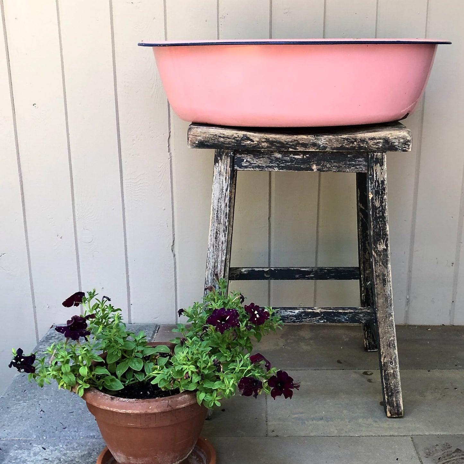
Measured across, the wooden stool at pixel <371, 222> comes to 0.53m.
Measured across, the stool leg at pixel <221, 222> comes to 0.05m.
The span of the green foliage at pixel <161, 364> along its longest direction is 0.52m.
